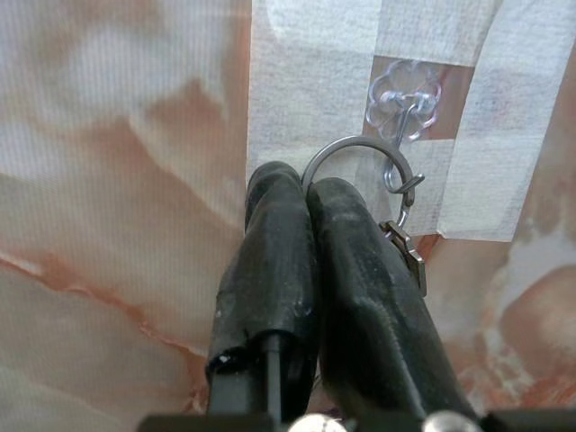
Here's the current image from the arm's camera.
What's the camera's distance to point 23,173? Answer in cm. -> 9.1cm
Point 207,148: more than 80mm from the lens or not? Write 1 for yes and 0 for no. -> 1
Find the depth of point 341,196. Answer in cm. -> 10.6cm
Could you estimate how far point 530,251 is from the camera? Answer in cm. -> 13.6cm
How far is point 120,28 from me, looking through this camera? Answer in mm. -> 83mm
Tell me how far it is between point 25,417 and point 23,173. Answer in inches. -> 3.5in
